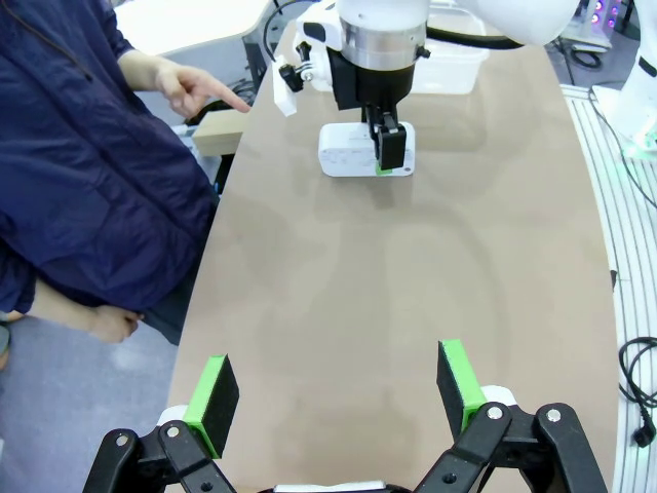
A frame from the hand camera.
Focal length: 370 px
Comparing how far the spot at (555, 118) and the spot at (455, 454) are from the camera, the farther is the spot at (555, 118).
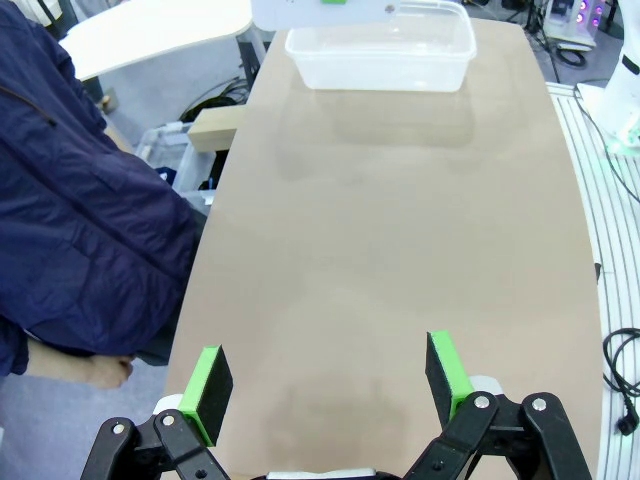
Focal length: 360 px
Comparing how far the spot at (339, 366) and the spot at (492, 48) are from the camera, the farther is the spot at (492, 48).
